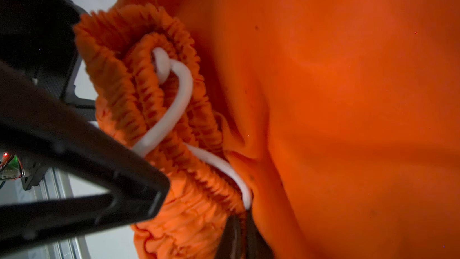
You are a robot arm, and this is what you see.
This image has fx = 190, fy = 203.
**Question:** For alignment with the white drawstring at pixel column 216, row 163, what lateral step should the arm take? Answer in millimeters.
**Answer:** 11 millimeters left

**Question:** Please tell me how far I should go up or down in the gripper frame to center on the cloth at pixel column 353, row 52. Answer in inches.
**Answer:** 3.0 inches up

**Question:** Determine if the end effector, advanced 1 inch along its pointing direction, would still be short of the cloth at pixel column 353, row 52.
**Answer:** nope

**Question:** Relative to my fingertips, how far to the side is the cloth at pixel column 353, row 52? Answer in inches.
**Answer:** 1.7 inches right

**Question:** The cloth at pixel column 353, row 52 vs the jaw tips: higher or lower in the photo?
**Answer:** higher

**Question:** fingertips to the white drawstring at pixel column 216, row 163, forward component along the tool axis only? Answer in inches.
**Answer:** 0.4 inches

